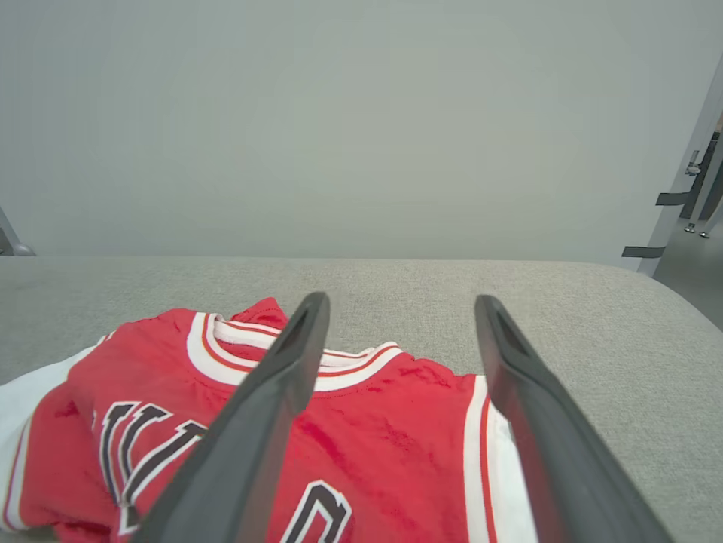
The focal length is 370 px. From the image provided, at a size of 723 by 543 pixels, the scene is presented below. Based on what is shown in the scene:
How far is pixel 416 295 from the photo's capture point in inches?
13.95

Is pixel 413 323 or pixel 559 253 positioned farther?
pixel 559 253

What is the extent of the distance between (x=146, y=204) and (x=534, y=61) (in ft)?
2.126

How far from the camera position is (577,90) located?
45.8 cm

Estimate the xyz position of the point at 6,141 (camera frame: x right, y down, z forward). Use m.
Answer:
(-0.603, -0.221, 0.640)

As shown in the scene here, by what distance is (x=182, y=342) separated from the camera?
0.260m

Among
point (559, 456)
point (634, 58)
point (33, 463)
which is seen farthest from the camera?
point (634, 58)

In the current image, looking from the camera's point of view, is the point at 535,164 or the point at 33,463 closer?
the point at 33,463

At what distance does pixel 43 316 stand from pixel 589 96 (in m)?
0.654

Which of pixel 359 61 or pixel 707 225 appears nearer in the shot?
pixel 359 61

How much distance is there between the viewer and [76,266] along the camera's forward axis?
0.427m

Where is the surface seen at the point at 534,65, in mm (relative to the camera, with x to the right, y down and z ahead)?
(222, -265, 451)

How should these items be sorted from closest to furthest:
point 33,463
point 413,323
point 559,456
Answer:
point 559,456, point 33,463, point 413,323

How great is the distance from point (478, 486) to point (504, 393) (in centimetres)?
13.0

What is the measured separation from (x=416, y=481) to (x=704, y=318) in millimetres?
333

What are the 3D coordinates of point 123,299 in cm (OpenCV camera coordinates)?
(-22.2, 2.6, 35.9)

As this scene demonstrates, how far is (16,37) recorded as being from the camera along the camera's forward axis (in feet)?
1.769

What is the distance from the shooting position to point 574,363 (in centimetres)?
26.8

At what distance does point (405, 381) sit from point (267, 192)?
0.460 meters

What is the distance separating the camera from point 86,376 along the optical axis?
204 millimetres

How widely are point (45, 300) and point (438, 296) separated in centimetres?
37.4

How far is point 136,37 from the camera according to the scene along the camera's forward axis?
0.516 metres

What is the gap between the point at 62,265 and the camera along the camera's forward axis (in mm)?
433
